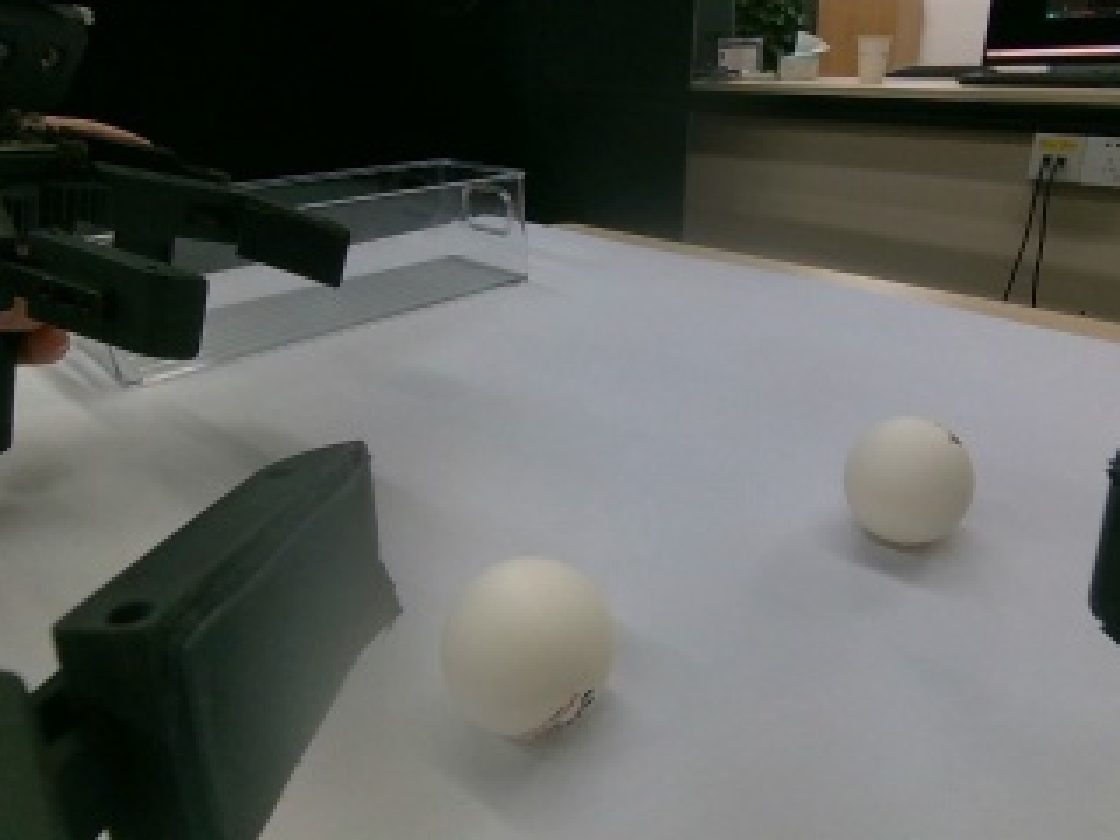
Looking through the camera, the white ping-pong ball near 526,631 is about 158mm away.
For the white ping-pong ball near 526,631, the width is 36mm.
